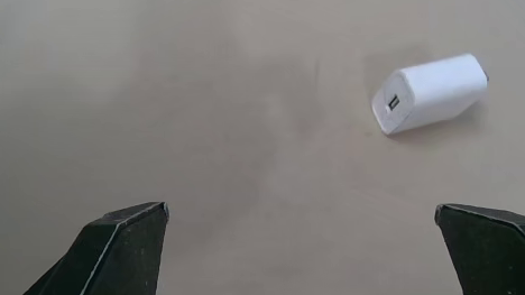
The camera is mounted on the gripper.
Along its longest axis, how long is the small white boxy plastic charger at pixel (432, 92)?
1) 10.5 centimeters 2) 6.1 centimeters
2
